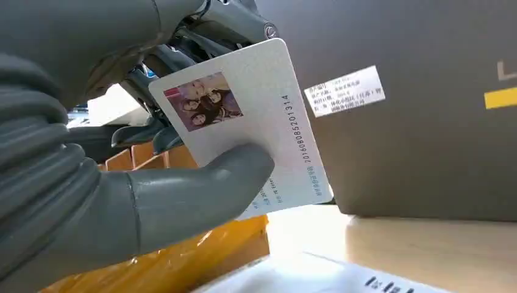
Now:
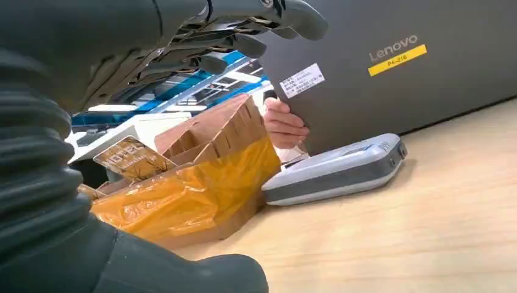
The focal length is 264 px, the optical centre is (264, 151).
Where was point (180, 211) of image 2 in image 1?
out of view
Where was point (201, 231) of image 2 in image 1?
out of view
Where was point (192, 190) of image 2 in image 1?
out of view
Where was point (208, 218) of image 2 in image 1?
out of view
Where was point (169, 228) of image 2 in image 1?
out of view
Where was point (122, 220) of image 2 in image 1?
out of view
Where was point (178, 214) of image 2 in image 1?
out of view
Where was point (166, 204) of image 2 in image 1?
out of view
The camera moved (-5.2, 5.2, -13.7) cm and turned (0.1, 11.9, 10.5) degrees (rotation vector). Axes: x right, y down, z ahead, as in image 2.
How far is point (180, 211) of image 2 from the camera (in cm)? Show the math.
In image 1: out of view, so can't triangulate
Depth ≈ 22.7 cm
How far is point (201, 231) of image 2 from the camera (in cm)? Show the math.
In image 1: out of view, so can't triangulate
Depth ≈ 22.3 cm
